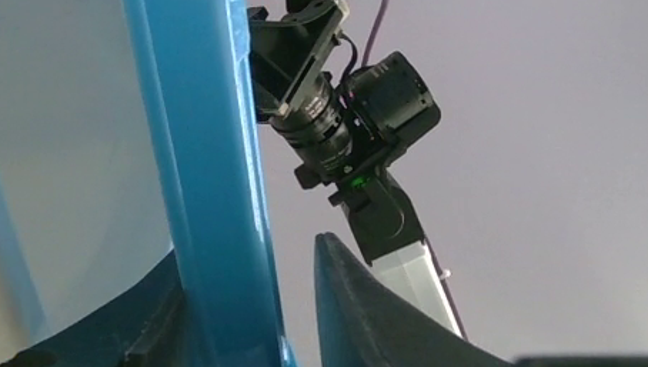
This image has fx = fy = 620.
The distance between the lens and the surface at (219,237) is ten centimetres.
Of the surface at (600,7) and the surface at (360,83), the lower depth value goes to the surface at (360,83).
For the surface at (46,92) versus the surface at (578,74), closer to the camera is the surface at (46,92).
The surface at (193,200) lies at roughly ten centimetres from the camera.
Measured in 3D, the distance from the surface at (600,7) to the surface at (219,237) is one hundred five centimetres.
